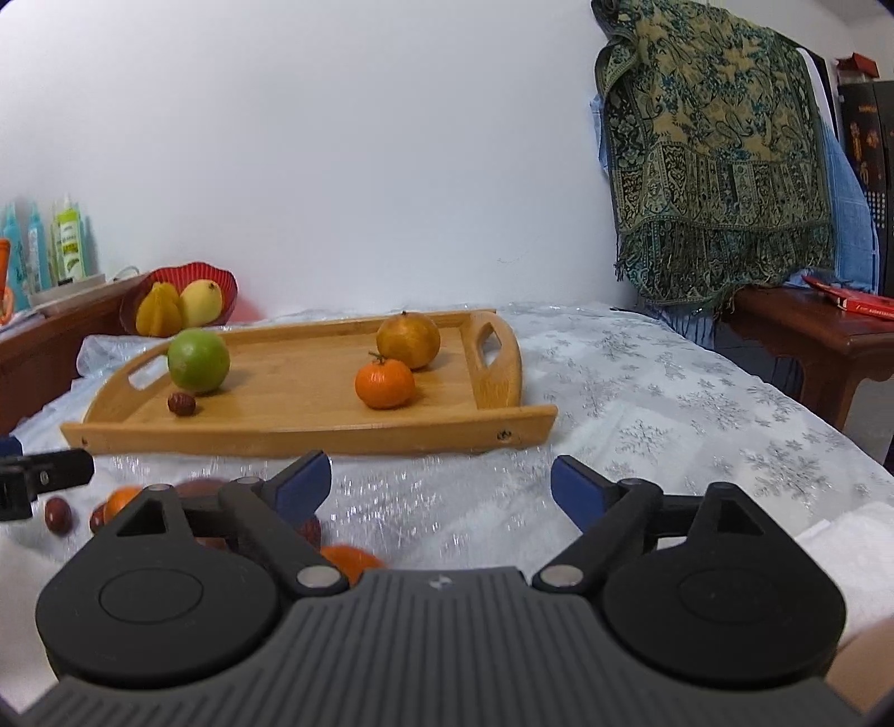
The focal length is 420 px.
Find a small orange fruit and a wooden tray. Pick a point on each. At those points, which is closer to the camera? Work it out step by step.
Small orange fruit: at (383, 385), depth ≈ 28.2 cm
Wooden tray: at (286, 400), depth ≈ 31.6 cm
Compare the depths: 28.2 < 31.6
Closer to the camera: small orange fruit
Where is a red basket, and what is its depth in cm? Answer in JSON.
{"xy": [181, 276], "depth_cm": 68.8}
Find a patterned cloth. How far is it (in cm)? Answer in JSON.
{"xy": [718, 175], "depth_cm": 60.6}
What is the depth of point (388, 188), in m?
0.714
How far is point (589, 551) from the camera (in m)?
0.064
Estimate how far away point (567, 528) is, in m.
0.186
